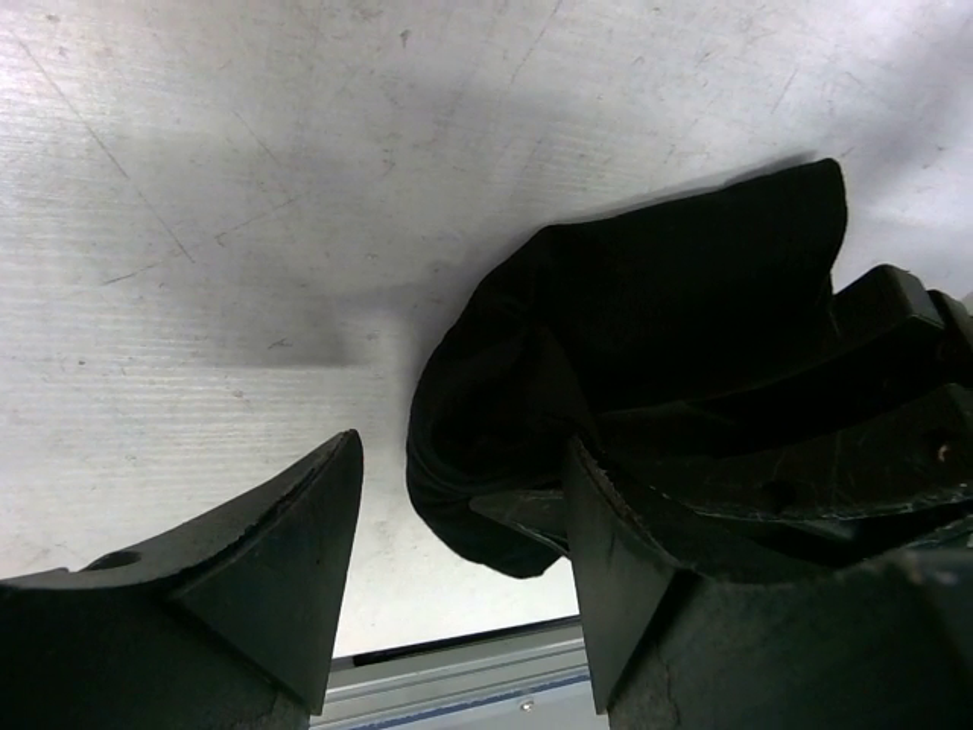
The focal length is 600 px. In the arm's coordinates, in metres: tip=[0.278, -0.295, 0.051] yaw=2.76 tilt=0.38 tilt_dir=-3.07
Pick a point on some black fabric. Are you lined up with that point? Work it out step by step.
Black fabric: at (649, 304)
Spot straight below the gripper: (451, 411)
Offset right in the picture ≈ 0.064 m
Offset up in the picture ≈ 0.012 m
Picture right, in the arm's axes = (cos(yaw), sin(yaw)) = (cos(2.76), sin(2.76)) = (-0.928, 0.372)
Picture up, in the arm's axes = (-sin(yaw), cos(yaw)) = (-0.372, -0.928)
Move = offset right × picture right + offset up × picture up = 0.064 × (-0.928, 0.372) + 0.012 × (-0.372, -0.928) = (-0.064, 0.013) m
New position = tip + move = (0.278, -0.295) + (-0.064, 0.013) = (0.214, -0.282) m
Length of the move = √((-0.064)² + 0.013²) = 0.065 m
Lined up (within 0.02 m)? 0.065 ≥ 0.02, so no
